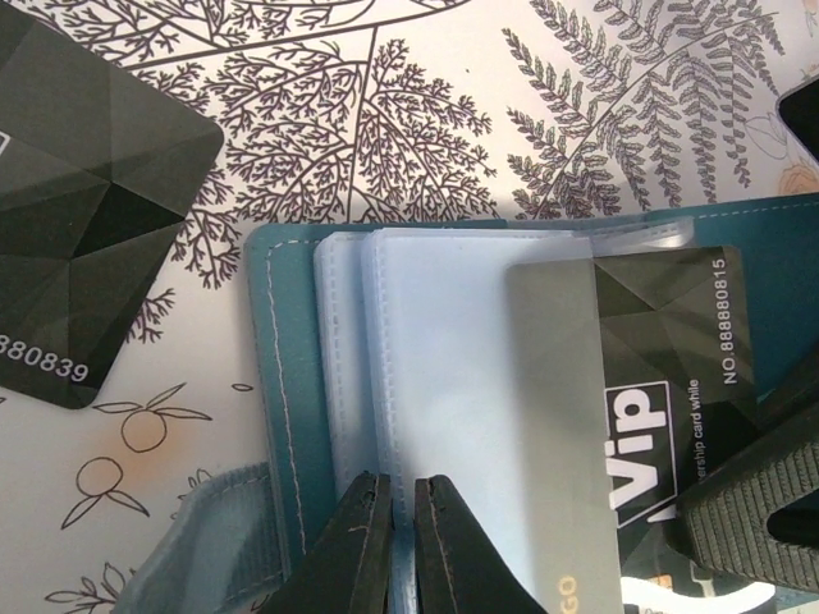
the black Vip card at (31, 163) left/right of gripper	left
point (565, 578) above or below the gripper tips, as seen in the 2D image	below
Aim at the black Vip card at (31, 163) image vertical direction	up
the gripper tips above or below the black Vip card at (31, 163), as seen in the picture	below
